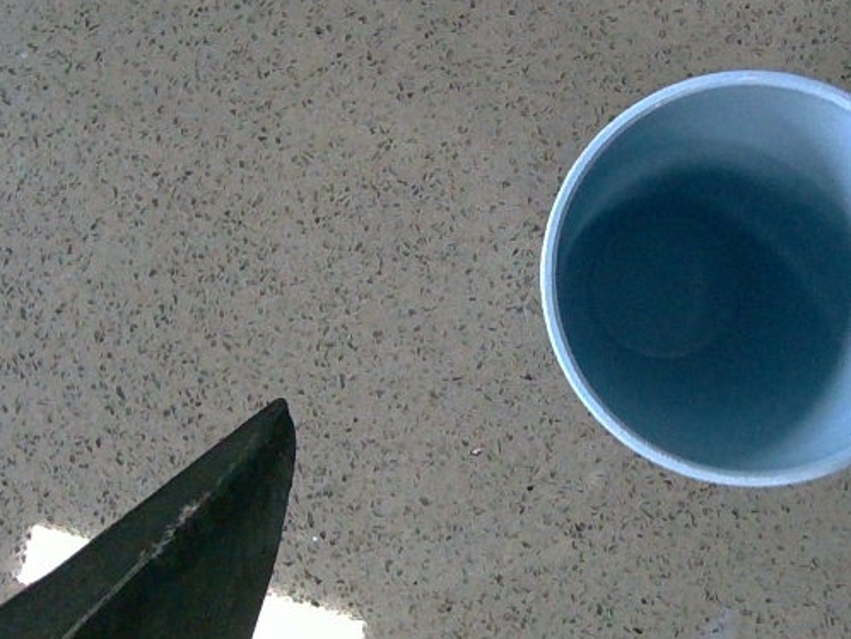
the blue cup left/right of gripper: Right.
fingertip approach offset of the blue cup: 11.8 centimetres.
